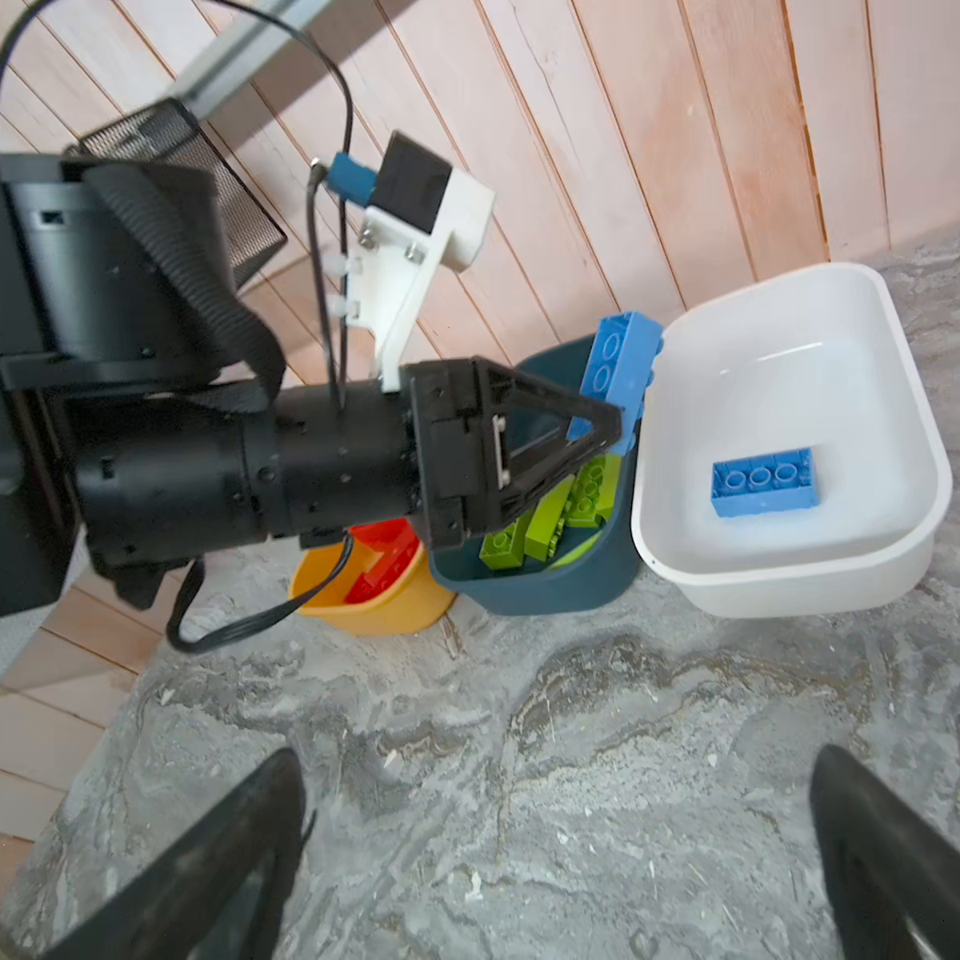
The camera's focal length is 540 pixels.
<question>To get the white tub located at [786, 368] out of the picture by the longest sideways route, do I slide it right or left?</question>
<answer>left</answer>
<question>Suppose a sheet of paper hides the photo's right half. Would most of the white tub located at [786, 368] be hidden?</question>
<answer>yes</answer>
